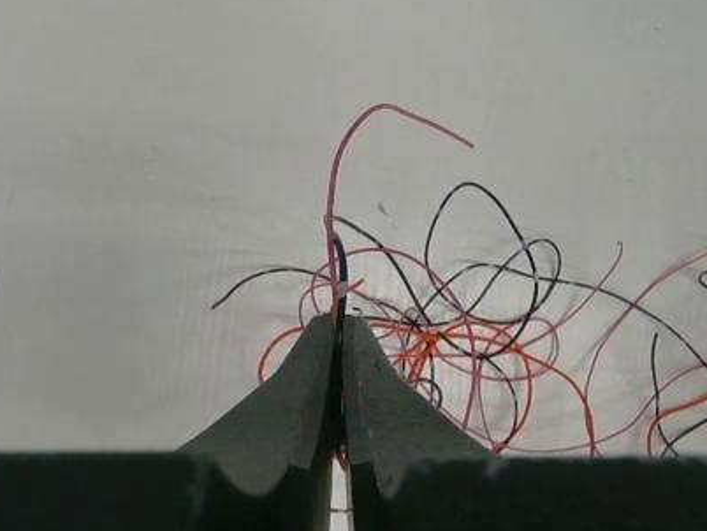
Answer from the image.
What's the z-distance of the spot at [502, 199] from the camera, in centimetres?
35.6

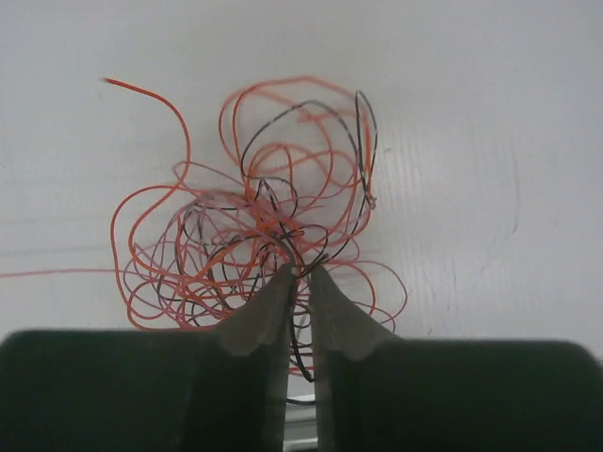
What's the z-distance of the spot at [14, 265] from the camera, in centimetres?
29.5

